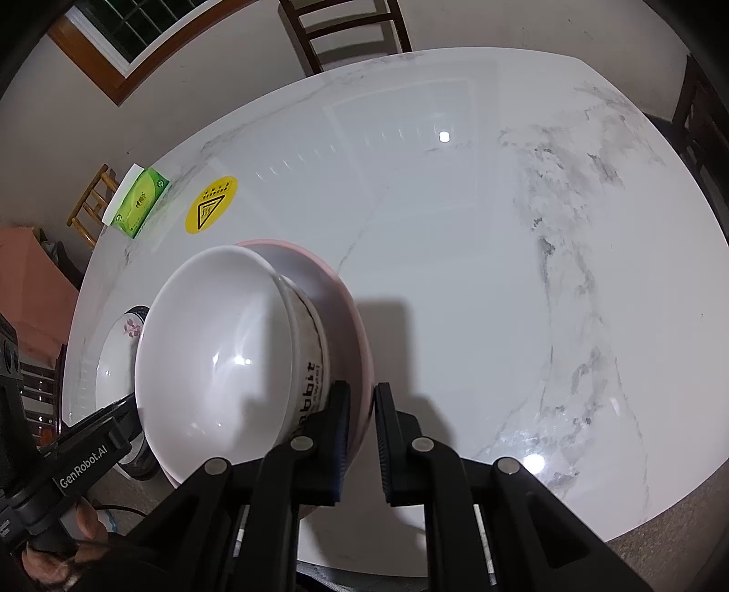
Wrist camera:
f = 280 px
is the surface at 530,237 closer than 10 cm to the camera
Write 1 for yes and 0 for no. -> 0
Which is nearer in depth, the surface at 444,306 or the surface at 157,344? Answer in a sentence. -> Measured from the camera, the closer of the surface at 444,306 and the surface at 157,344 is the surface at 157,344.
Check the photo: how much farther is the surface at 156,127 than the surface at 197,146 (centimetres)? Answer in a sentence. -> Along the optical axis, the surface at 156,127 is offset behind the surface at 197,146 by 36.5 cm.
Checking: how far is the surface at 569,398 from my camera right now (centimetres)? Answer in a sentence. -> The camera sees the surface at 569,398 at a depth of 13.8 cm.
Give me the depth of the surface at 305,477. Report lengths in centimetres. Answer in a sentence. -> The surface at 305,477 has a depth from the camera of 6.7 cm.
